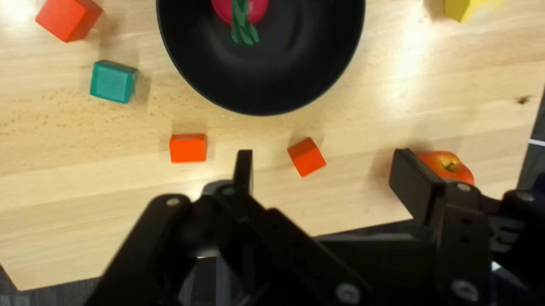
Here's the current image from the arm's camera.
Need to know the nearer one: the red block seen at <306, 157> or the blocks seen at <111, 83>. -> the blocks
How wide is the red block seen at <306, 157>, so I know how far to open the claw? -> 32 mm
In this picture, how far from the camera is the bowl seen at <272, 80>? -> 325 mm
